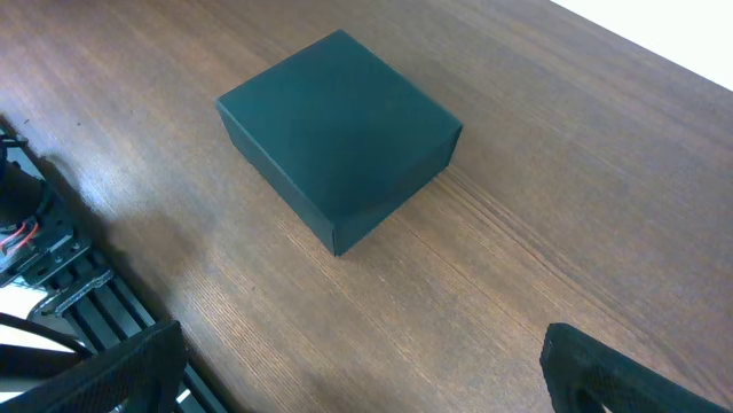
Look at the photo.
Compare the depth of the spot at pixel (403, 211) and the spot at pixel (636, 25). Which is farther? Probably the spot at pixel (636, 25).
Compare the depth of the spot at pixel (300, 368) and the spot at pixel (134, 221). Which is farther? Probably the spot at pixel (134, 221).
Compare the depth of the spot at pixel (677, 215) and the spot at pixel (391, 368). Which is farther? Probably the spot at pixel (677, 215).
Depth of the spot at pixel (379, 205) from the viewer? Somewhere near 38.9 centimetres.
The spot at pixel (379, 205) to the spot at pixel (677, 215), how far? I'd say 36.5 centimetres.
